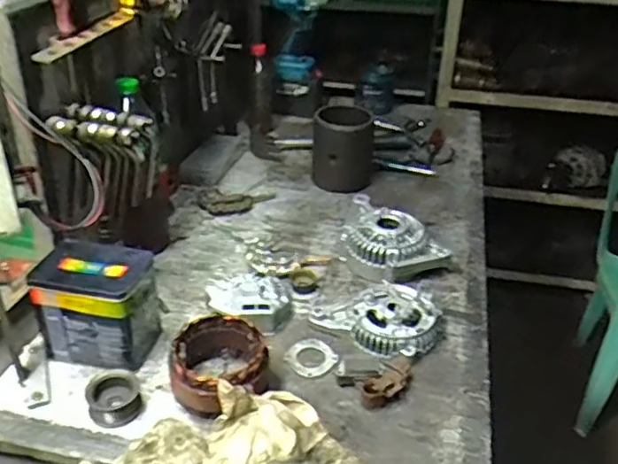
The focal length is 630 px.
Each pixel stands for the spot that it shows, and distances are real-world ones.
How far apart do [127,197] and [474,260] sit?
1.785 feet

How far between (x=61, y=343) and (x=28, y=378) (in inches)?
2.16

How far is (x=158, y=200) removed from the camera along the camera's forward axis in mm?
970

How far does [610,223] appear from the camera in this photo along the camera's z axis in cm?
196.4

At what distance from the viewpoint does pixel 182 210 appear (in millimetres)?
1114

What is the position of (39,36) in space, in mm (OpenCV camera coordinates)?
(-316, -229, 733)

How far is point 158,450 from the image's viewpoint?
600 millimetres

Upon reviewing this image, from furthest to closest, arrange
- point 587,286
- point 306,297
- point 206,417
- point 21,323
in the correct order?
1. point 587,286
2. point 306,297
3. point 21,323
4. point 206,417

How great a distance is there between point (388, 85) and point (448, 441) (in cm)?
100.4

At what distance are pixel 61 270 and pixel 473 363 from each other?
533 mm

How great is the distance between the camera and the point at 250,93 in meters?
1.377

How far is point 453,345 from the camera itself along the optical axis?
0.847 meters

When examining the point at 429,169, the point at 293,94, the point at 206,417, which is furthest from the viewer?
the point at 293,94

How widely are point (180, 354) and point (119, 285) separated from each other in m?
0.118

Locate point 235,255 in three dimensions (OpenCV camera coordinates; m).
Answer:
(-0.119, 0.038, 1.004)

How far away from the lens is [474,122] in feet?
4.909

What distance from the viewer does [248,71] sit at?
4.397ft

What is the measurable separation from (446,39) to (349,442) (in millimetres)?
1636

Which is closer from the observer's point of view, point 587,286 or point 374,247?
point 374,247

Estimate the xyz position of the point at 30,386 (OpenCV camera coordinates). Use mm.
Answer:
(-333, 185, 749)

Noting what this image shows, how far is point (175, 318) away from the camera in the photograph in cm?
86.7

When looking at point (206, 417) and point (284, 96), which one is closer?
point (206, 417)

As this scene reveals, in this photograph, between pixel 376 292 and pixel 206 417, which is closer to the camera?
pixel 206 417
